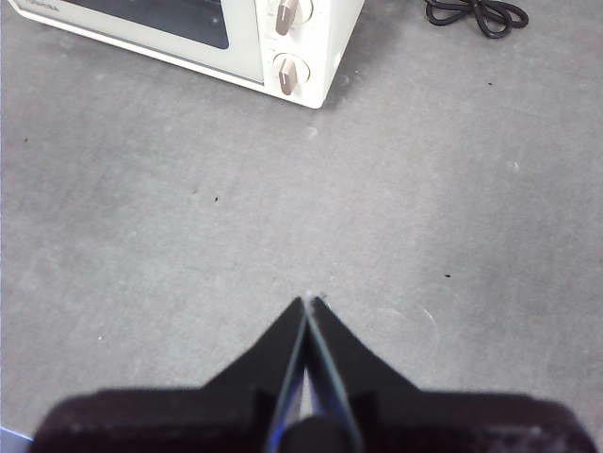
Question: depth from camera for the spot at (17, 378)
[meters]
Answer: Estimated at 0.374 m.

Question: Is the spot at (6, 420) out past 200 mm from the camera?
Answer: Yes.

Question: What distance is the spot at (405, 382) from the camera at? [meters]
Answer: Roughly 0.082 m.

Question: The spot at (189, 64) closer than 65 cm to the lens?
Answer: Yes.

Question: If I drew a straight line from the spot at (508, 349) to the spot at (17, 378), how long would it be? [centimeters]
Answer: Approximately 44.8 cm.

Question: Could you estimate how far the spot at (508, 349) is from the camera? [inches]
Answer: Roughly 16.0 in from the viewpoint.

